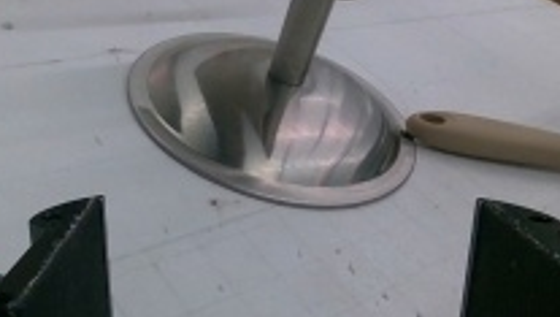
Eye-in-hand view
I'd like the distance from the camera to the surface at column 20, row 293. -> 6.7 cm.
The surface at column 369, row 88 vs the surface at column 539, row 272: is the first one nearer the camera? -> Nope.
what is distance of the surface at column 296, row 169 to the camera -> 26.3 cm.
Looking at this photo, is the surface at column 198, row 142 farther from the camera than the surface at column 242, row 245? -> Yep.
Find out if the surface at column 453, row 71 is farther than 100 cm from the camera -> Nope.
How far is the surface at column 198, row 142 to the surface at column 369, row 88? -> 12.4 cm.
